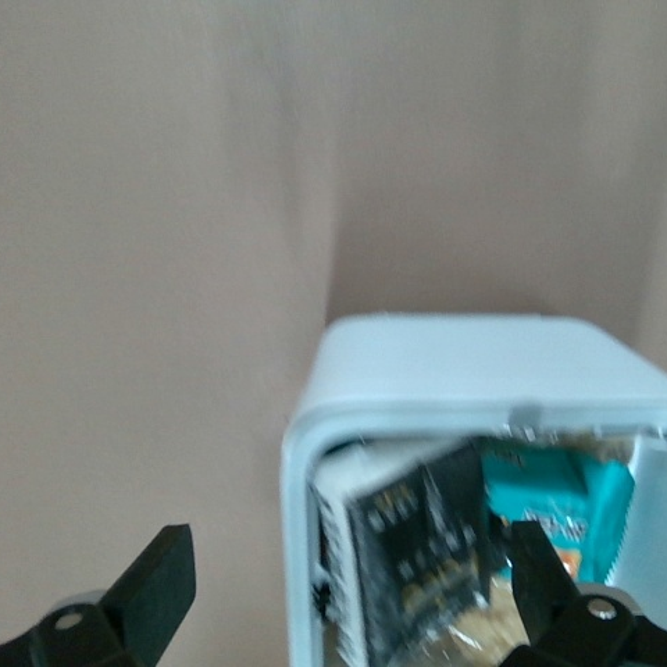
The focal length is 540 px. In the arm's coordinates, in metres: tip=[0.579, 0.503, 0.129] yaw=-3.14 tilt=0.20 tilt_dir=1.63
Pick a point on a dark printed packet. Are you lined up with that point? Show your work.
Dark printed packet: pixel (413, 556)
Where the gripper would land: (353, 531)
Offset right in the picture ≈ 0.018 m
Offset up in the picture ≈ -0.009 m
Picture right, in the arm's axes = (cos(yaw), sin(yaw)) = (cos(-3.14), sin(-3.14)) = (-1.000, -0.002)
Picture up, in the arm's axes = (-sin(yaw), cos(yaw)) = (0.002, -1.000)
Move = offset right · picture right + offset up · picture up = 0.018 · (-1.000, -0.002) + (-0.009) · (0.002, -1.000) = (-0.018, 0.009) m
New position = tip + move = (0.579, 0.503) + (-0.018, 0.009) = (0.561, 0.512) m
Length of the move = √((-0.018)² + 0.009²) = 0.02012 m
Lined up (within 0.02 m)? 0.02012 ≥ 0.02, so no
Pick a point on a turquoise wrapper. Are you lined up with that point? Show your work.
Turquoise wrapper: pixel (559, 507)
Where the gripper would land: (353, 531)
Offset right in the picture ≈ 0.071 m
Offset up in the picture ≈ -0.008 m (measured parallel to the ground, though from here the point appears above the landing spot)
Picture right, in the arm's axes = (cos(yaw), sin(yaw)) = (cos(-3.14), sin(-3.14)) = (-1.000, -0.002)
Picture up, in the arm's axes = (-sin(yaw), cos(yaw)) = (0.002, -1.000)
Move = offset right · picture right + offset up · picture up = 0.071 · (-1.000, -0.002) + (-0.008) · (0.002, -1.000) = (-0.071, 0.008) m
New position = tip + move = (0.579, 0.503) + (-0.071, 0.008) = (0.508, 0.511) m
Length of the move = √((-0.071)² + 0.008²) = 0.071 m
Lined up (within 0.02 m)? 0.071 ≥ 0.02, so no
